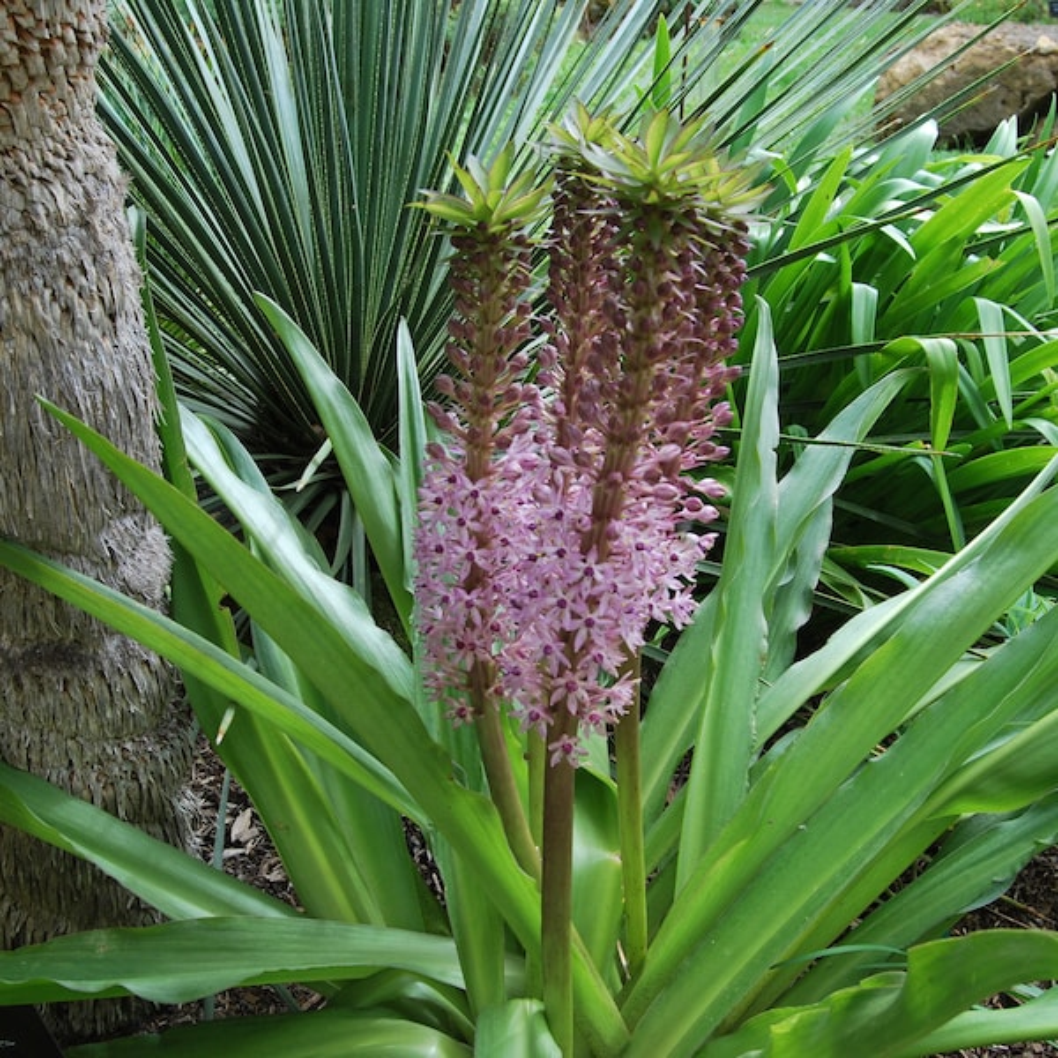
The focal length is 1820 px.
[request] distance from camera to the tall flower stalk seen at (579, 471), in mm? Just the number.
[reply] 1149
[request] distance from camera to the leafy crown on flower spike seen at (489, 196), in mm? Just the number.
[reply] 1128
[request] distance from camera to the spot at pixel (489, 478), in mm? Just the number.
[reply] 1192
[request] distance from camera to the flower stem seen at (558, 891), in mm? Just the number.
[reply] 1270
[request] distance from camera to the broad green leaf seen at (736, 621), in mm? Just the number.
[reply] 1530
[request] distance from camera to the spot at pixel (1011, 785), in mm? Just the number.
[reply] 1474
